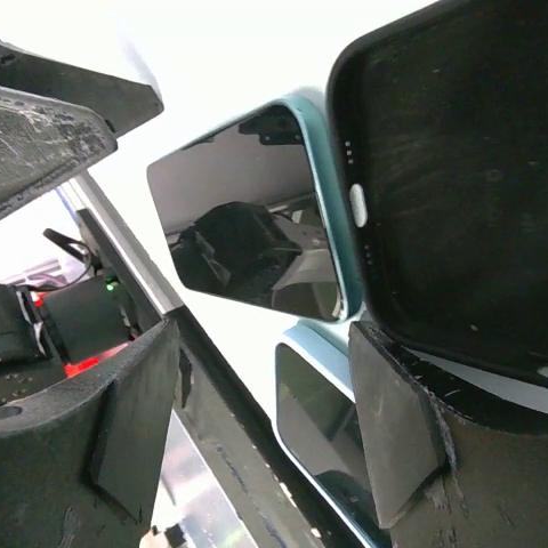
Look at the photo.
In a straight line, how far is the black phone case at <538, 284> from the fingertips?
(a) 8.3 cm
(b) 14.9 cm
(a)
